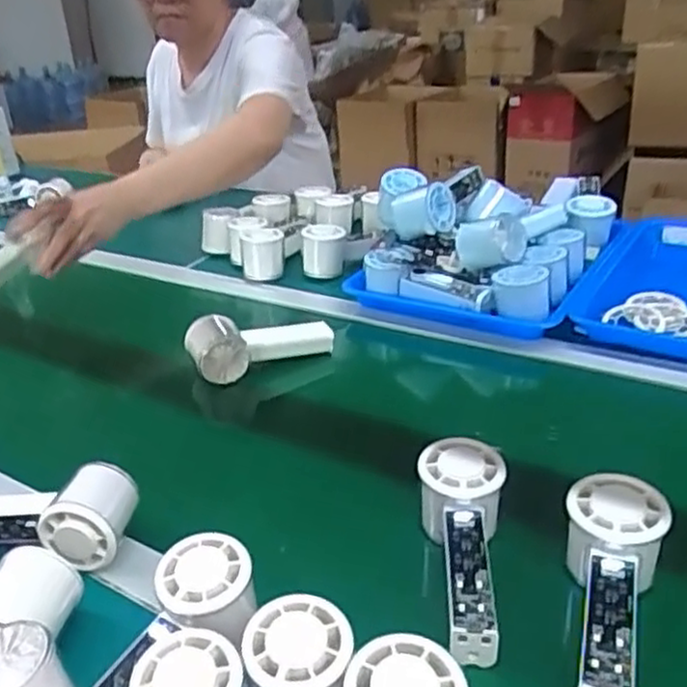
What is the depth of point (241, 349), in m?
0.736
